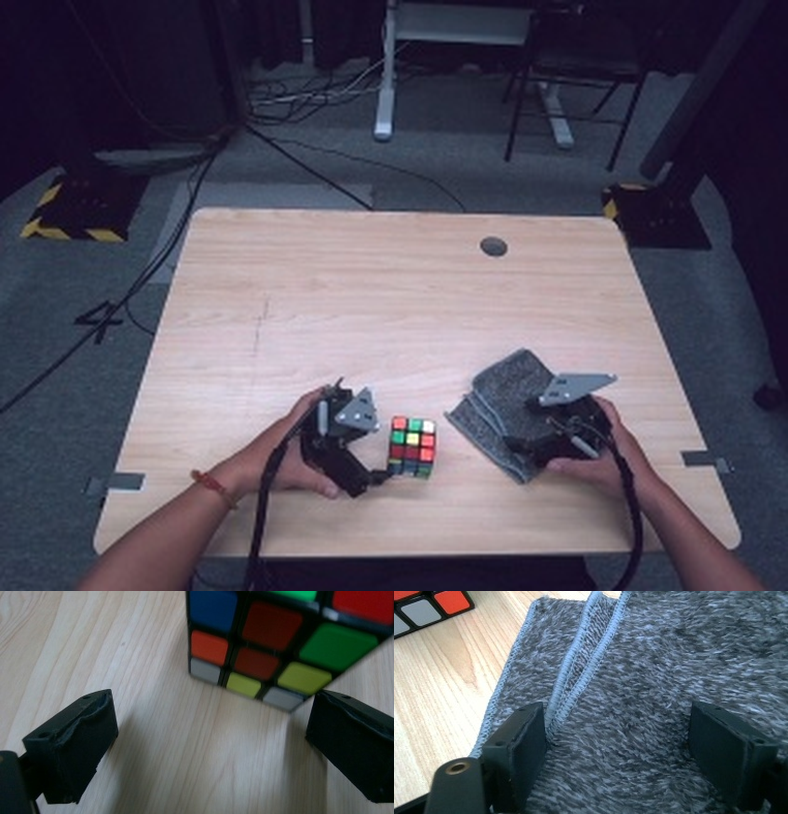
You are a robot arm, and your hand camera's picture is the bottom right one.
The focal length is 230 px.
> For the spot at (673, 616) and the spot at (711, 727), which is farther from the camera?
spot at (673, 616)
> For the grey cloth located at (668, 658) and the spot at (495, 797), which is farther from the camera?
grey cloth located at (668, 658)
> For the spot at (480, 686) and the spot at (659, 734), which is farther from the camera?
spot at (480, 686)
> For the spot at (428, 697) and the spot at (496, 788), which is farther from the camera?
spot at (428, 697)
